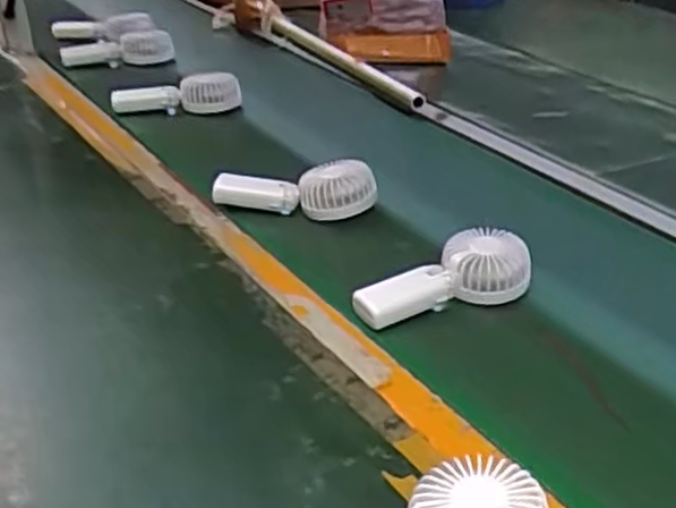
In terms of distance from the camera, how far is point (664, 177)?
106.3cm

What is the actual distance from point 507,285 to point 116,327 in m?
0.362

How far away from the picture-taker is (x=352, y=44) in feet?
4.794

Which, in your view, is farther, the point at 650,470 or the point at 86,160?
the point at 86,160

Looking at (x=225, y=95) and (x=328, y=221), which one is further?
(x=225, y=95)

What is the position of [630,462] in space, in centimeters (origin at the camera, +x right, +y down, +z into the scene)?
(22.4, 16.0, 59.3)

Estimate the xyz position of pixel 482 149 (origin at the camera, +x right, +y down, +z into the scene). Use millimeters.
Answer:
(206, -149, 1134)

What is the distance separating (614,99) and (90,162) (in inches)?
32.19

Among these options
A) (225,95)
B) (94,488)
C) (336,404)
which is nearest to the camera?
(94,488)

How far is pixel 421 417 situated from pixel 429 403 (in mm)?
21

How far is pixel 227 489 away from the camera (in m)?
0.553

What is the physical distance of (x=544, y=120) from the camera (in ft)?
4.148

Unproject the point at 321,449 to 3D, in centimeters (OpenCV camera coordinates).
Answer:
(-1.1, 14.1, 58.5)

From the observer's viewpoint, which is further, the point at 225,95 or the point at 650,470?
the point at 225,95

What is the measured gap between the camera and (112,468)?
22.61 inches

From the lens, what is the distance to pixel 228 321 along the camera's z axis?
0.734 meters

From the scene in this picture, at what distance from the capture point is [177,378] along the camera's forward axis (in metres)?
0.665

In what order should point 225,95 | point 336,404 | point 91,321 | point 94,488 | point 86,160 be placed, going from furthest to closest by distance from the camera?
1. point 225,95
2. point 86,160
3. point 91,321
4. point 336,404
5. point 94,488

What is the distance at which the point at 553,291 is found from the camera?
90.9cm

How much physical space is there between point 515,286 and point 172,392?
0.333m

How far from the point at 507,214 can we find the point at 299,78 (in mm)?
591

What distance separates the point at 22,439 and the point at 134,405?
79 millimetres

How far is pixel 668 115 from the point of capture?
1.278m
